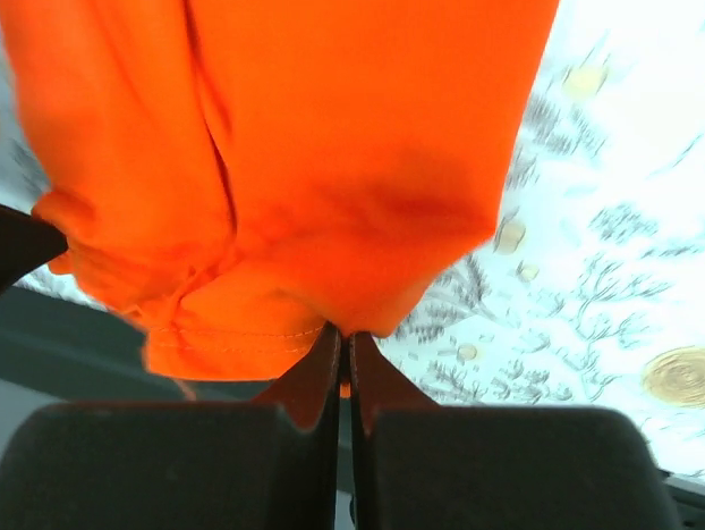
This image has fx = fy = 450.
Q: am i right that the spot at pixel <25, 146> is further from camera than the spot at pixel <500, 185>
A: Yes.
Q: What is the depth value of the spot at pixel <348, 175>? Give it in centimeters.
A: 17.2 cm.
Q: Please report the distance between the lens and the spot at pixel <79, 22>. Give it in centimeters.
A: 17.4 cm.
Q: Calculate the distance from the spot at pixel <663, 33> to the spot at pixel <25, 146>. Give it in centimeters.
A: 27.3 cm.
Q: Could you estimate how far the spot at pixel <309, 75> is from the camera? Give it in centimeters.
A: 15.9 cm.
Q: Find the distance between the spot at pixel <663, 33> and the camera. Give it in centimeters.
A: 13.2 cm.
